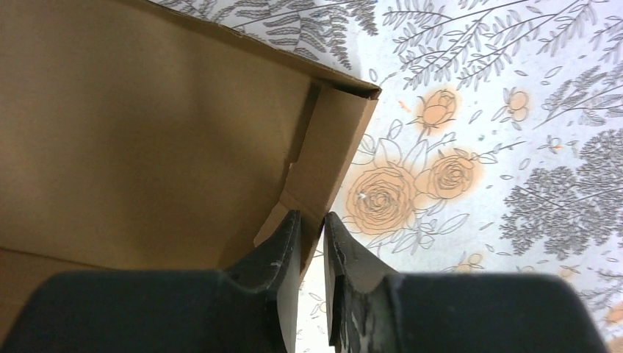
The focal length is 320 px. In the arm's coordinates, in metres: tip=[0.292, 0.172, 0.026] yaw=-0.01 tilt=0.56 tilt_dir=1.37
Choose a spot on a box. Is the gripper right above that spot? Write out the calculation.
Box: pixel (180, 132)
Spot straight below the gripper: (308, 200)
Error right in the picture: about -0.059 m
Error up in the picture: about 0.039 m
Picture right, in the arm's axes = (cos(yaw), sin(yaw)) = (cos(-0.01), sin(-0.01)) = (1.000, -0.010)
Picture up, in the arm's axes = (-sin(yaw), cos(yaw)) = (0.010, 1.000)
Move = error right * picture right + error up * picture up = -0.059 * (1.000, -0.010) + 0.039 * (0.010, 1.000) = (-0.059, 0.040) m
New position = tip + move = (0.292, 0.172) + (-0.059, 0.040) = (0.233, 0.212) m
Length of the move = sqrt((-0.059)^2 + 0.040^2) = 0.071 m
Lined up (within 0.02 m)? 0.071 >= 0.02, so no
